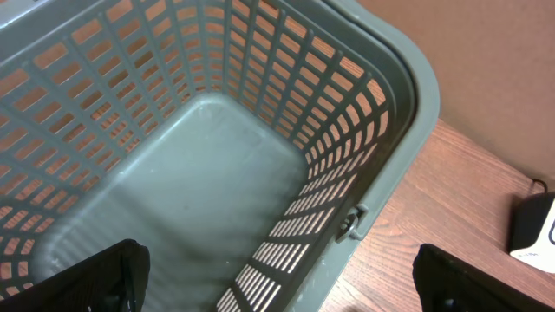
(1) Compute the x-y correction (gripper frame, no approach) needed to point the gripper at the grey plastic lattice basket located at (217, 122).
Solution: 10.2 cm to the left, 8.3 cm down
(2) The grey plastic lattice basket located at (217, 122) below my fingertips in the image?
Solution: no
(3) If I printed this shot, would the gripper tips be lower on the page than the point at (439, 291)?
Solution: no
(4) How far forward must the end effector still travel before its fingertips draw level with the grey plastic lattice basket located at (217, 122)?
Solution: 37.5 cm
